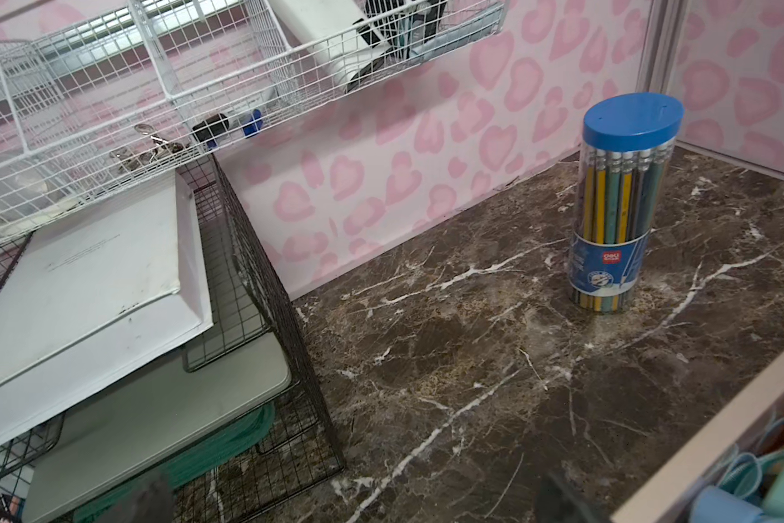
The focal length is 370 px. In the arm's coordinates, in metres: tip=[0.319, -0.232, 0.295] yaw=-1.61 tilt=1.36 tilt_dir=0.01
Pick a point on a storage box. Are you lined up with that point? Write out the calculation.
Storage box: pixel (104, 297)
Spot straight below the gripper: below the picture
Error right in the picture ≈ -0.184 m
Error up in the picture ≈ 0.152 m
Picture right, in the arm's axes = (cos(yaw), sin(yaw)) = (cos(-1.61), sin(-1.61)) = (-0.039, -0.999)
Picture up, in the arm's axes = (-sin(yaw), cos(yaw)) = (0.999, -0.039)
Move = error right × picture right + error up × picture up = -0.184 × (-0.039, -0.999) + 0.152 × (0.999, -0.039) = (0.159, 0.178) m
Target = tip + move = (0.319, -0.232) + (0.159, 0.178) = (0.478, -0.054) m
Length of the move = √(0.159² + 0.178²) = 0.239 m
Lined up (within 0.02 m)? 0.239 ≥ 0.02, so no
